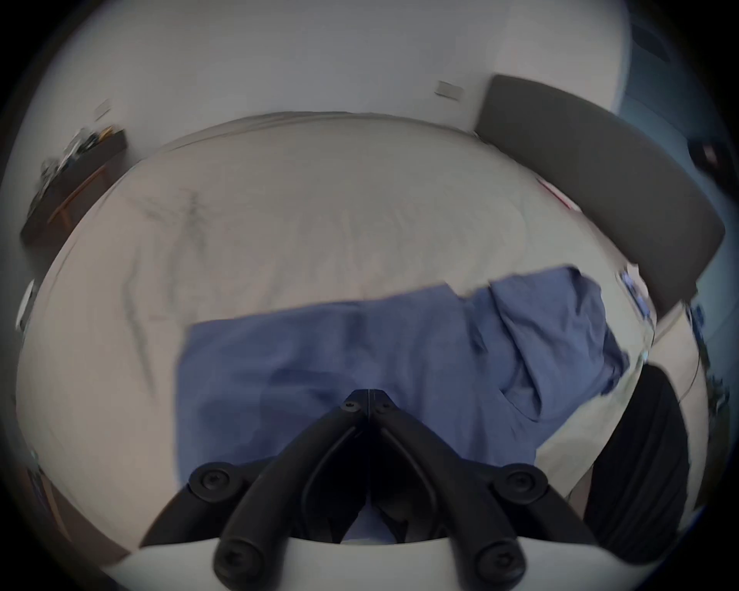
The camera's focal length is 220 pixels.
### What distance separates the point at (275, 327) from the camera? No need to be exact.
roughly 0.15 meters

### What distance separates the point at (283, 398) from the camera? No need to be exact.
roughly 0.12 meters

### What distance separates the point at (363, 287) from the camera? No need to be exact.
roughly 0.20 meters

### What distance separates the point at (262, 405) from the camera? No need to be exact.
roughly 0.12 meters

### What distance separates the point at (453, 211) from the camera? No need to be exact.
roughly 0.31 meters

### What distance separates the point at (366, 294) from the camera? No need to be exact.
roughly 0.19 meters

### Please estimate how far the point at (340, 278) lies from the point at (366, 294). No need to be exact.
roughly 0.03 meters

